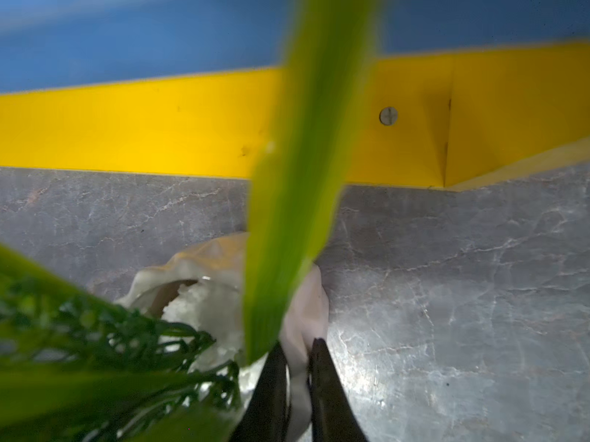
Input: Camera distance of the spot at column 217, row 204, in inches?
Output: 7.1 inches.
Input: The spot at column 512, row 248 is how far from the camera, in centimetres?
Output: 13.0 centimetres.
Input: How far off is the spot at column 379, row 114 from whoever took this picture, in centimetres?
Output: 13.7 centimetres.
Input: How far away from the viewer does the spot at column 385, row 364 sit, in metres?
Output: 0.150 metres.
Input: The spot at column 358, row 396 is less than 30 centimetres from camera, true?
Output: Yes.
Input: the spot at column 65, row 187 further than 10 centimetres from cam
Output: Yes.
